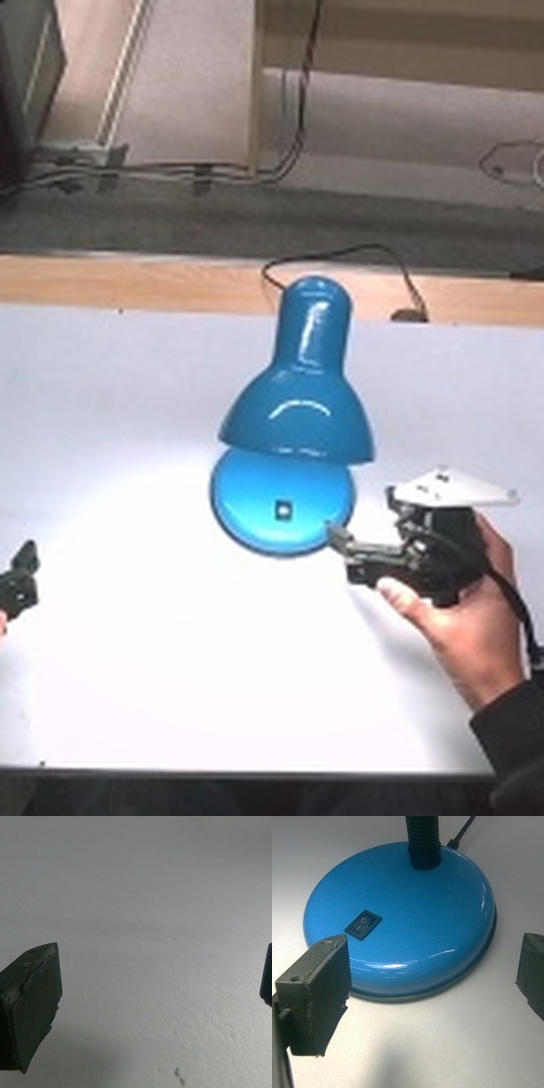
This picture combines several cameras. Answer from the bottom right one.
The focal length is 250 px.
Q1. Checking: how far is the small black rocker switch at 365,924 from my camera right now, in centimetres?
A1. 16.0 cm

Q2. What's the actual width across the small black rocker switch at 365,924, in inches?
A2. 0.8 in

